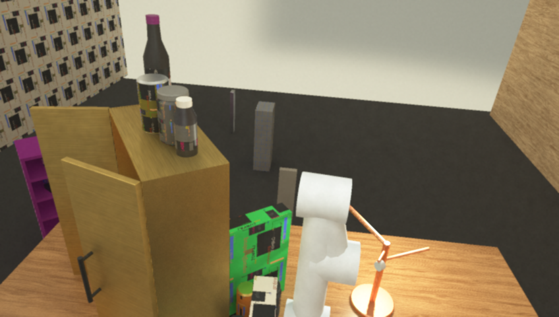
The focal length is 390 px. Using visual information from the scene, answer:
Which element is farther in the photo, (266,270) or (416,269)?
(416,269)

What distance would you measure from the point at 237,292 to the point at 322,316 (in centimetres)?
23.6

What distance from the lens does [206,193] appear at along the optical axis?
2.573 ft

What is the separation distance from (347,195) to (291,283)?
545mm

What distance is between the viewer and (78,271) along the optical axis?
1218mm

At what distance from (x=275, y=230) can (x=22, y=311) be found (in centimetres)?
75.8

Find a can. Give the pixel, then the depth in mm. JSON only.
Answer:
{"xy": [149, 100], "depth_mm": 825}

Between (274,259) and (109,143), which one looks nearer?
(109,143)

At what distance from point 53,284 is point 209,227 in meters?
0.70

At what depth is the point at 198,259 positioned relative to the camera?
2.805 ft

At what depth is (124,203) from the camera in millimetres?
726

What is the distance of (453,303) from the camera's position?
1.23 metres

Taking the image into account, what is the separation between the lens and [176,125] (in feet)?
2.48

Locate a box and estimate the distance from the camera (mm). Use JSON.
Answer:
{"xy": [258, 247], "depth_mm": 1066}

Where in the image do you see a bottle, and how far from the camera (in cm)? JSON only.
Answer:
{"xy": [185, 128], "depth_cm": 75.7}

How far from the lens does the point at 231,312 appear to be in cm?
112.7

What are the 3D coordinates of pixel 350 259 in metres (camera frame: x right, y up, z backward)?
(0.163, -0.232, -0.888)

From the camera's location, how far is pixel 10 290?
1.16m

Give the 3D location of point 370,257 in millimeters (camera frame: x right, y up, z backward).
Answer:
(324, -354, -1383)
